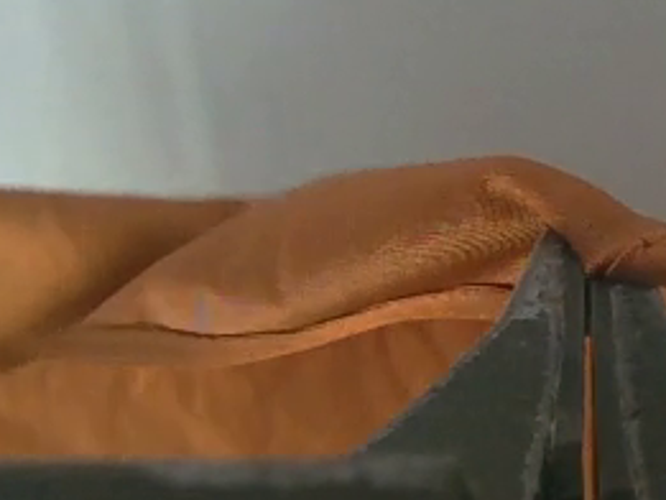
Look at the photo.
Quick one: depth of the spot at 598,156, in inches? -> 16.3 in.
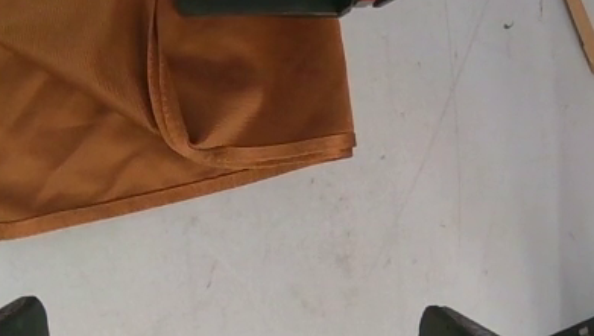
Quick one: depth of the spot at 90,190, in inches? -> 12.0 in.
